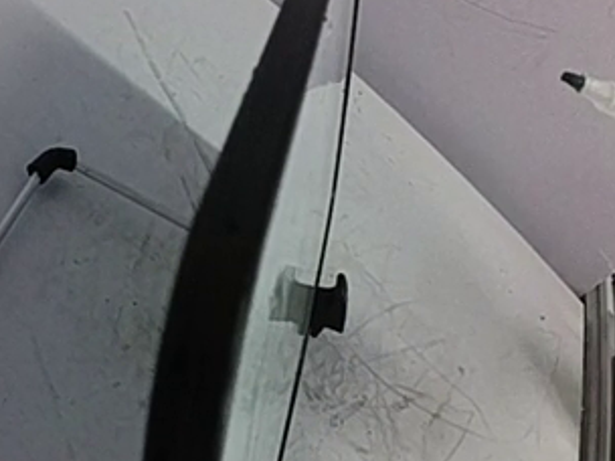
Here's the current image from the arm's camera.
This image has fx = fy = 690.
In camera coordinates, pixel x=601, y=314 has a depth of 61.2 cm.
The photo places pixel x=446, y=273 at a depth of 48.9 cm.
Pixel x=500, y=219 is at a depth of 60.9 cm.
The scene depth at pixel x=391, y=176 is 52.2 cm.
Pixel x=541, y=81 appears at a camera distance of 58.1 cm.
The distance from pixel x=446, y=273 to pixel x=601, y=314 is 22.3 cm.
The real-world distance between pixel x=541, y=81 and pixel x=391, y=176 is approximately 18.0 cm.
